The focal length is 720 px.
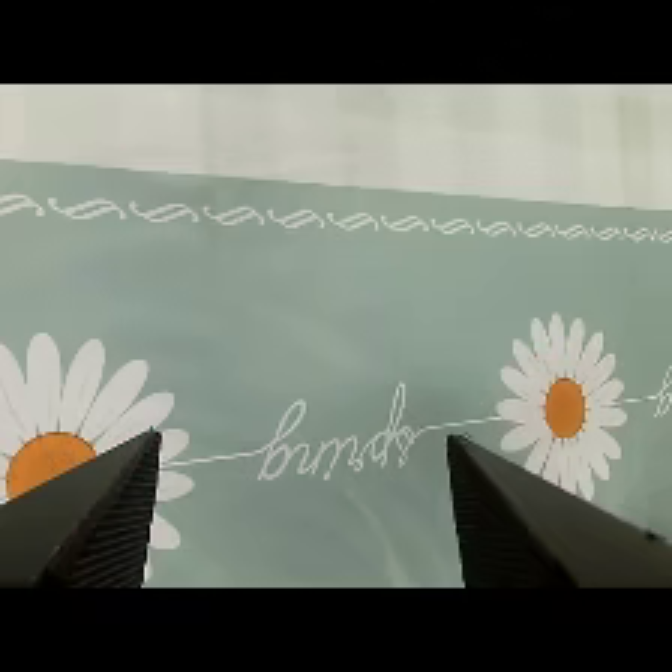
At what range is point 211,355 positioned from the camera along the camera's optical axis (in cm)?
34.0

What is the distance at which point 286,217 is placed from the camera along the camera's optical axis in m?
0.366

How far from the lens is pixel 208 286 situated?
34.1cm

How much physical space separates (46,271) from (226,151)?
0.106 metres

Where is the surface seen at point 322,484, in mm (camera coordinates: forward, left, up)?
(368, -5, -70)

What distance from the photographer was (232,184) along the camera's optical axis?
1.151ft

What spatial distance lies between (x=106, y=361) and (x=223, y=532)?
0.319ft

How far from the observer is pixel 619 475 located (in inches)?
19.40

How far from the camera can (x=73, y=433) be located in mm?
305

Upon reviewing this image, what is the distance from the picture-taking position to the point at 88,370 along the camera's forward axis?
310 mm

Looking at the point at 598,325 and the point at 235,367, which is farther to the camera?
the point at 598,325

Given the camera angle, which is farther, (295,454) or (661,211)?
(661,211)

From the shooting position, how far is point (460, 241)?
16.82 inches

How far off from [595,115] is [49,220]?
14.96 inches

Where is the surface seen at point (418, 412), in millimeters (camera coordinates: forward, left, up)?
(403, -59, -36)

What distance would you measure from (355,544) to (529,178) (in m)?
0.256

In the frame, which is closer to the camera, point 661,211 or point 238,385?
point 238,385

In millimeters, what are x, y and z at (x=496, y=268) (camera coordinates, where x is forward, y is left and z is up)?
(441, -112, 49)

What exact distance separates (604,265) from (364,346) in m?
0.213

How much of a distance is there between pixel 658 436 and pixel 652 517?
0.058m

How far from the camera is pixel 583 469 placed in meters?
0.473
